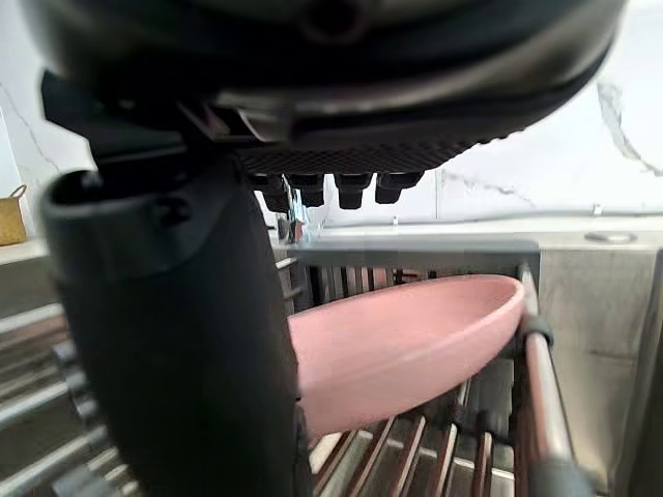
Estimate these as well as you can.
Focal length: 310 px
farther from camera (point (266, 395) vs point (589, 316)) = point (589, 316)
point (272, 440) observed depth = 6.6cm
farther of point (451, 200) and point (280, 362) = point (451, 200)
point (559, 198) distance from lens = 32.1cm
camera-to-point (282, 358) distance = 6.9cm
